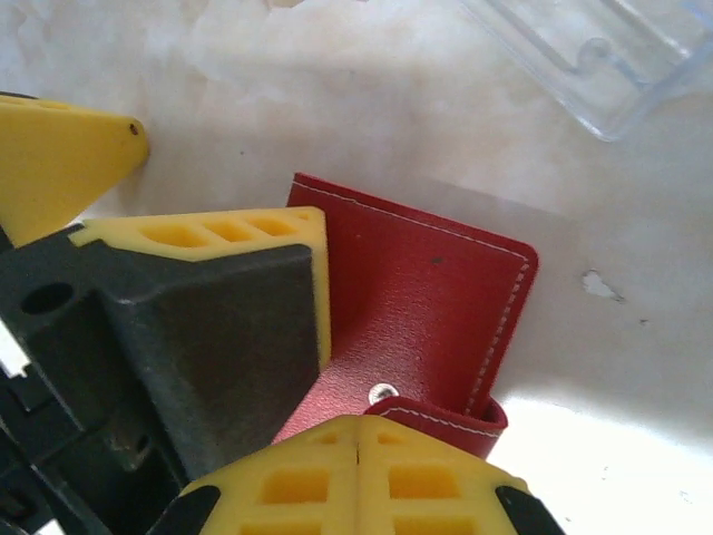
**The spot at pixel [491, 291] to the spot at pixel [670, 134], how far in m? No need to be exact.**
0.06 metres

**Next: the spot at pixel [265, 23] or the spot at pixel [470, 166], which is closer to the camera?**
The spot at pixel [470, 166]

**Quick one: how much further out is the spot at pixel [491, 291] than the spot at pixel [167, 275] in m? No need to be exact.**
0.05 metres

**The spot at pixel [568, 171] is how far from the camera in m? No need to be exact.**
0.11 metres

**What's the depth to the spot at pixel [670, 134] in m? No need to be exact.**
0.10 metres

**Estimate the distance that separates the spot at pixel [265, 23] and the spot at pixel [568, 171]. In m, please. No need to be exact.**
0.11 metres

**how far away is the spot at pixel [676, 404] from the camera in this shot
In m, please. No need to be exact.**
0.11 metres

